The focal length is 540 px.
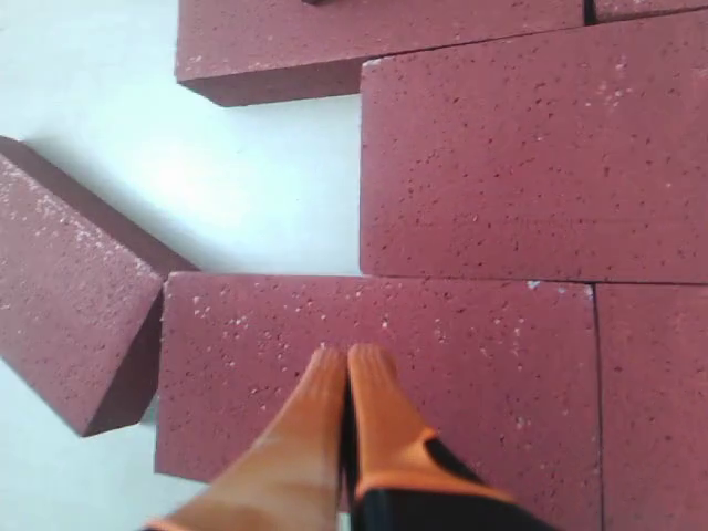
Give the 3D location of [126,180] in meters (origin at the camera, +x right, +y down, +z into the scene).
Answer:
(-0.172, -0.047, 0.417)

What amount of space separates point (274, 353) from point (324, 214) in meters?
0.10

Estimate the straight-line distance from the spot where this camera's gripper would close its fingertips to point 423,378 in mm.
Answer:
151

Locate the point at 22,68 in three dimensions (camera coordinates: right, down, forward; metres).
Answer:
(-0.282, -0.149, 0.470)

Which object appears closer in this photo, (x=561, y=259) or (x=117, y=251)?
(x=561, y=259)

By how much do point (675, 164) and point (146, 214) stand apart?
337 millimetres

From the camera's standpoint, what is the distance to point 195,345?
1.042 feet

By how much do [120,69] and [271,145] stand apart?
0.15 meters

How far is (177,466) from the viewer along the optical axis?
315mm

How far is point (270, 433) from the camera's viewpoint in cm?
8.1

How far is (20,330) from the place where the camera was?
14.93 inches

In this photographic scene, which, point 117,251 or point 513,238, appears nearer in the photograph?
point 513,238

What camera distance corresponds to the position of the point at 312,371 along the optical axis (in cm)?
10.1

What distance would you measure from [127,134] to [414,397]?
300mm

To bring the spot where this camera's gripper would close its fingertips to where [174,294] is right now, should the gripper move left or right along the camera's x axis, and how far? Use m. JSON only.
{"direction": "left", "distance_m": 0.106}

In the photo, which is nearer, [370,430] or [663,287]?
[370,430]

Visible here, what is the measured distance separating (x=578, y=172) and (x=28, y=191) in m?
0.36

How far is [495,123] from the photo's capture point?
0.865 ft

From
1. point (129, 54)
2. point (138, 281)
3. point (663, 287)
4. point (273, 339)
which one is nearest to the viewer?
point (663, 287)

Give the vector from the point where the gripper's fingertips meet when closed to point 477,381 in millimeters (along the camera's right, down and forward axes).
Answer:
(58, 32, 133)

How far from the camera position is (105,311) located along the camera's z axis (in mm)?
350

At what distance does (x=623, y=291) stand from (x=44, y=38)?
0.48 metres

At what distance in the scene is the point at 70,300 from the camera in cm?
36.3

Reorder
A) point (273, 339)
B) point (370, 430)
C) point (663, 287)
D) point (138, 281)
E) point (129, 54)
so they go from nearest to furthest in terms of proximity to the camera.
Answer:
1. point (370, 430)
2. point (663, 287)
3. point (273, 339)
4. point (138, 281)
5. point (129, 54)

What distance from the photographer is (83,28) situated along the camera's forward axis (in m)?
0.45

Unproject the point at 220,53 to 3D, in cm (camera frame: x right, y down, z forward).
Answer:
(-8.0, -11.5, 33.3)

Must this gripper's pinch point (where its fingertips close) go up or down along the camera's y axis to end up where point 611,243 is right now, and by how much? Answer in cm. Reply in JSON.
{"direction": "up", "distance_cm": 3.1}
